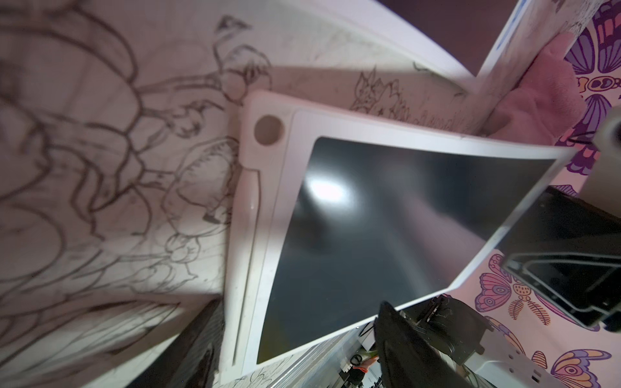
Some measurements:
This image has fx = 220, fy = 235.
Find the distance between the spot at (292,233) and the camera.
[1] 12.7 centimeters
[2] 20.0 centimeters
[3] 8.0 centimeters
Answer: 3
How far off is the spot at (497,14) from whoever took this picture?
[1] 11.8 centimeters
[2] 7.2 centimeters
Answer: 1
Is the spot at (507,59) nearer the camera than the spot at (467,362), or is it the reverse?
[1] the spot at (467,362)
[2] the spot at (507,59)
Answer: 2
